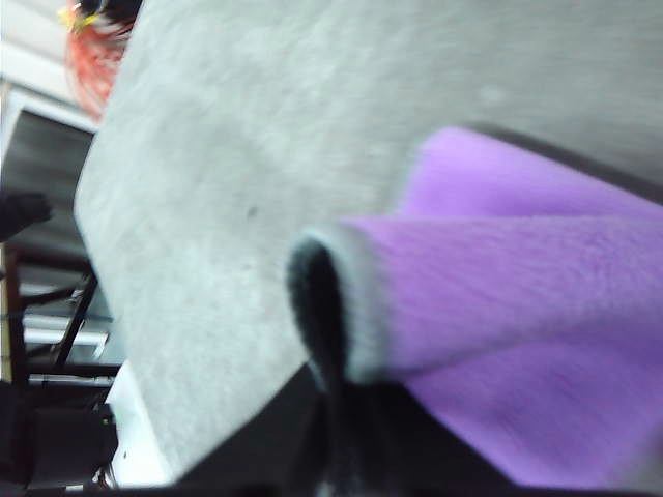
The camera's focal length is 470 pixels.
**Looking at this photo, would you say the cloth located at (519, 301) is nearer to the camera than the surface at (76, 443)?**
Yes

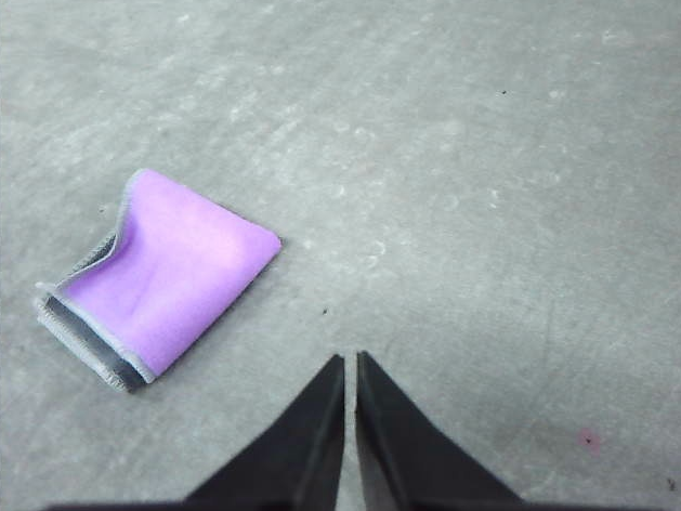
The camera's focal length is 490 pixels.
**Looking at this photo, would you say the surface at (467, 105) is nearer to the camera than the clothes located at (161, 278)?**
No

